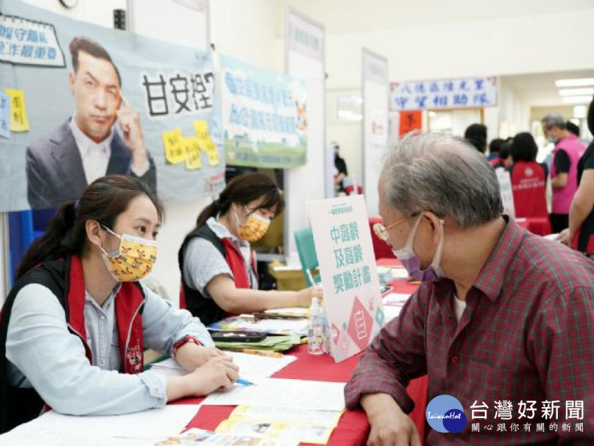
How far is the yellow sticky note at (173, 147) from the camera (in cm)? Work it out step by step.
Edges: (170, 130), (175, 164)
Real size: about 23.2 cm
Apparent size = sqrt((175 - 170)^2 + (164 - 130)^2) = 34 px
Focal length: about 640 px
Depth = focal length * real size / apparent size = 640 * 23.2 / 34 = 436.7 cm
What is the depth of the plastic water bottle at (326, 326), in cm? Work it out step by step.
Edges: (325, 307), (326, 354)
Real size: about 14.7 cm
Apparent size = sqrt((326 - 325)^2 + (354 - 307)^2) = 47 px
Depth = focal length * real size / apparent size = 640 * 14.7 / 47 = 200.2 cm
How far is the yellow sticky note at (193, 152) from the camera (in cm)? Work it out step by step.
Edges: (192, 137), (193, 170)
Real size: about 22.4 cm
Apparent size = sqrt((193 - 192)^2 + (170 - 137)^2) = 33 px
Depth = focal length * real size / apparent size = 640 * 22.4 / 33 = 434.4 cm
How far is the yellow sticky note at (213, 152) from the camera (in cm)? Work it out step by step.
Edges: (209, 139), (214, 165)
Real size: about 19.9 cm
Apparent size = sqrt((214 - 209)^2 + (165 - 139)^2) = 26 px
Depth = focal length * real size / apparent size = 640 * 19.9 / 26 = 489.8 cm
